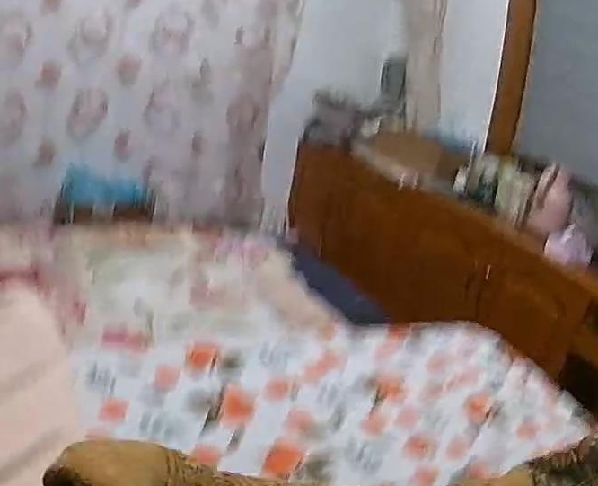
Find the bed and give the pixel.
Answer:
(334, 403)

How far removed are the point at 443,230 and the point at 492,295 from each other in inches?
11.85

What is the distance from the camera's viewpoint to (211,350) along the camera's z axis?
19.17 inches

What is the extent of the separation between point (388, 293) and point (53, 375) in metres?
1.90

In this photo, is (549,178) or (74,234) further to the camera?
(549,178)

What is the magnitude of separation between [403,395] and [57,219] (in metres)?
1.84

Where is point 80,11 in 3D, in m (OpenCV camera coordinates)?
(-0.748, -0.927, 1.893)

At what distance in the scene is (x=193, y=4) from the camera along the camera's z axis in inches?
83.74

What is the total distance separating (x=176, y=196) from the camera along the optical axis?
2.34 meters

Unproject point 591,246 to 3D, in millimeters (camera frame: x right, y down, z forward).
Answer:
(1053, -53, 1800)

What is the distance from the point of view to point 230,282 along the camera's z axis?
1.39m

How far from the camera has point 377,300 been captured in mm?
2219

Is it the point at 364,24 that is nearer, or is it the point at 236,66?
the point at 236,66

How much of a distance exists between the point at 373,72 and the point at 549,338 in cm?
164.4

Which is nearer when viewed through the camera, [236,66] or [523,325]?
[523,325]

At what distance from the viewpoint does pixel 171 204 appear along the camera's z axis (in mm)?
2337

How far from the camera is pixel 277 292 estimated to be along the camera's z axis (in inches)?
55.33

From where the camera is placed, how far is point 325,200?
2.50m
